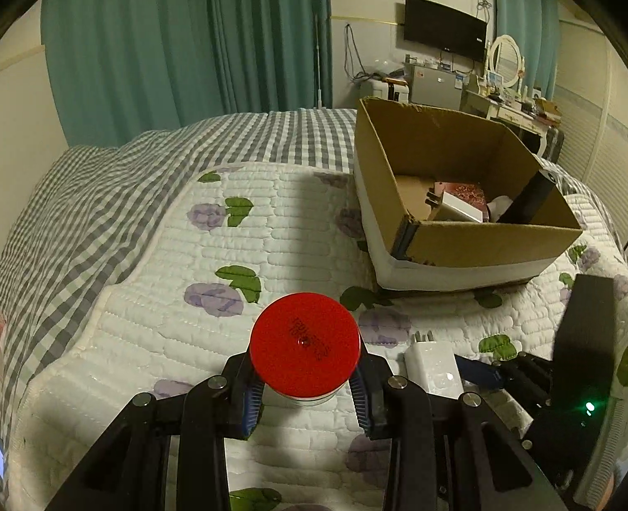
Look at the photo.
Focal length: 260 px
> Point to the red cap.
(305, 345)
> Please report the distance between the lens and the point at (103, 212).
20.7 cm
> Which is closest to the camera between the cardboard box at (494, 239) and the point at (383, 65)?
the cardboard box at (494, 239)
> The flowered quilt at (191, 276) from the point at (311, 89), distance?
212.0 cm
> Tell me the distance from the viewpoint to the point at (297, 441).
12.8 cm
